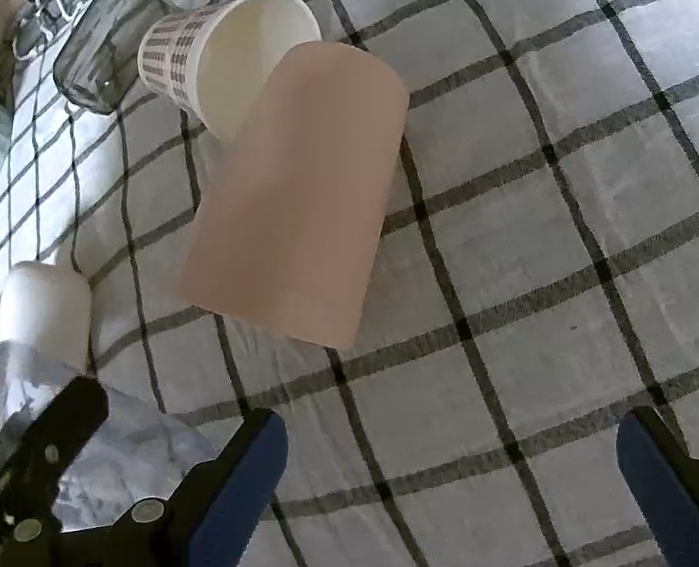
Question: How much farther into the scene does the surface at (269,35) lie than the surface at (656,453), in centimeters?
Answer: Approx. 11.6 centimetres.

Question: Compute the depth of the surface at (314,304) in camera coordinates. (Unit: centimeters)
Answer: Approx. 15.2 centimetres.

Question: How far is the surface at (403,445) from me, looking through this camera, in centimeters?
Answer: Approx. 18.8 centimetres.

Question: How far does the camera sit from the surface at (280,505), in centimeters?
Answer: Approx. 20.9 centimetres.

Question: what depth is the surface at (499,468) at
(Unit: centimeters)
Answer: Approx. 17.0 centimetres.

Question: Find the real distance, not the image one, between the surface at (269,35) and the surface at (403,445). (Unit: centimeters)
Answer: Approx. 18.8 centimetres.

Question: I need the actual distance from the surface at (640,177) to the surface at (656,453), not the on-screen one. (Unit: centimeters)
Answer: Approx. 12.5 centimetres.

